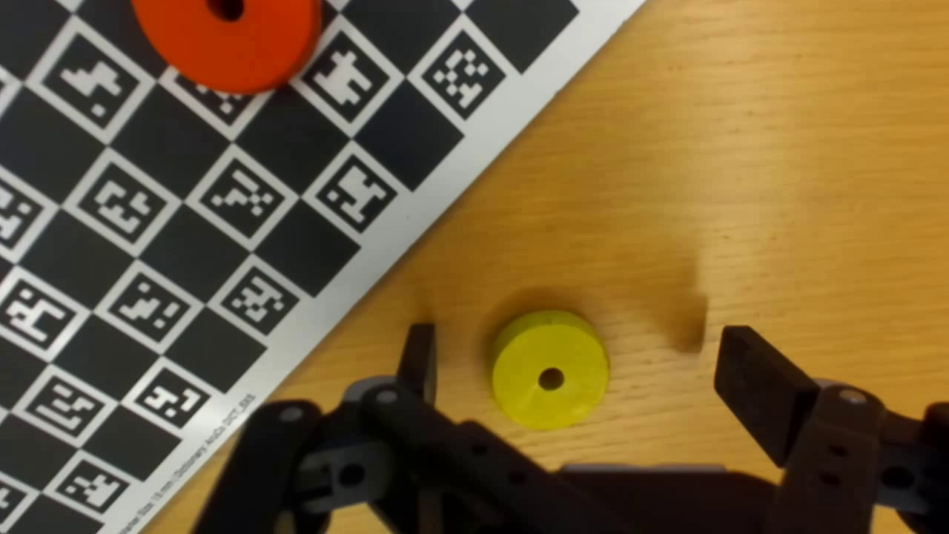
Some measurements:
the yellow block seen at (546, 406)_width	35 mm.
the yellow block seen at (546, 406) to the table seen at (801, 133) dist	106 mm.
